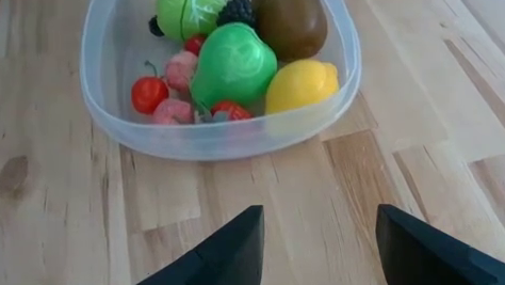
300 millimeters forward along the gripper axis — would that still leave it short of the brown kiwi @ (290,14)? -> No
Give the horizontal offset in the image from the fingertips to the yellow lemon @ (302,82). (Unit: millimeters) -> Left: 5 millimeters
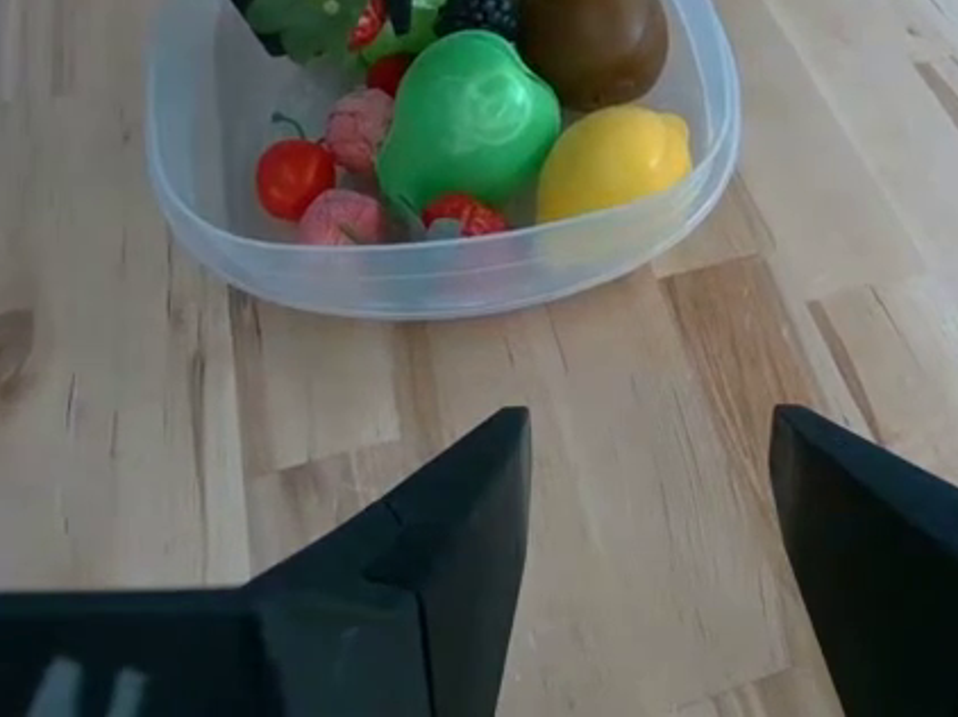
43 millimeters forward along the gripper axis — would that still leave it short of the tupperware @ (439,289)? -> Yes
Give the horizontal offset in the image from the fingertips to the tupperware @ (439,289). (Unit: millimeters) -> Left: 52 millimeters
